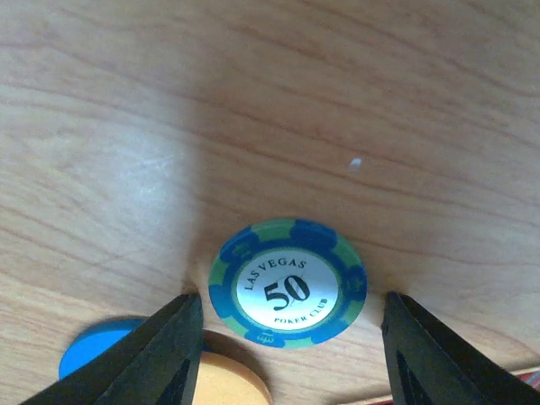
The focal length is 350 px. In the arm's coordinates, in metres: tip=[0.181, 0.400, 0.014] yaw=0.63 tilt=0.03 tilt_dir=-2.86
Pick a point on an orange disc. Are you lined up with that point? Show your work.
Orange disc: pixel (230, 380)
Spot straight below the gripper: (292, 313)
Error right in the picture ≈ -0.017 m
Error up in the picture ≈ -0.018 m
Picture right, in the arm's axes = (cos(yaw), sin(yaw)) = (cos(0.63), sin(0.63)) = (0.808, 0.589)
Picture up, in the arm's axes = (-sin(yaw), cos(yaw)) = (-0.589, 0.808)
Move = error right × picture right + error up × picture up = -0.017 × (0.808, 0.589) + (-0.018) × (-0.589, 0.808) = (-0.003, -0.025) m
New position = tip + move = (0.181, 0.400) + (-0.003, -0.025) = (0.178, 0.375) m
Distance to move = √((-0.003)² + (-0.025)²) = 0.025 m
Lined up (within 0.02 m)? 0.025 ≥ 0.02, so no
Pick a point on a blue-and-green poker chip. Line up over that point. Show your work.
Blue-and-green poker chip: pixel (288, 283)
Spot straight below the gripper: (292, 313)
Error right in the picture ≈ -0.001 m
Error up in the picture ≈ 0.013 m
Picture right, in the arm's axes = (cos(yaw), sin(yaw)) = (cos(0.63), sin(0.63)) = (0.808, 0.589)
Picture up, in the arm's axes = (-sin(yaw), cos(yaw)) = (-0.589, 0.808)
Move = error right × picture right + error up × picture up = -0.001 × (0.808, 0.589) + 0.013 × (-0.589, 0.808) = (-0.008, 0.010) m
New position = tip + move = (0.181, 0.400) + (-0.008, 0.010) = (0.173, 0.410) m
Distance to move = √((-0.008)² + 0.010²) = 0.013 m
Lined up already (within 0.02 m)? 0.013 < 0.02, so yes
